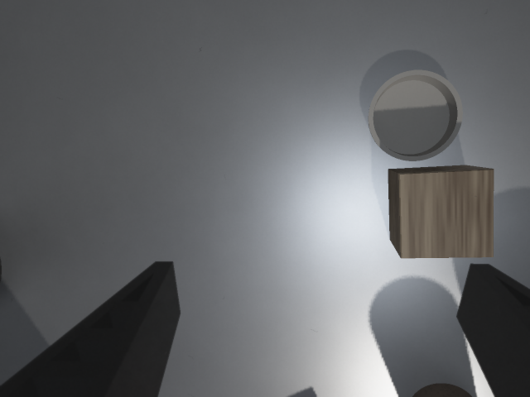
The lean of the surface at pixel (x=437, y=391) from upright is 2 degrees.
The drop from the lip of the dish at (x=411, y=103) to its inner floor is 1.2 centimetres.
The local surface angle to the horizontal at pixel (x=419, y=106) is 0 degrees.
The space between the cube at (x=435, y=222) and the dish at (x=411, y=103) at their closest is 0.5 centimetres.
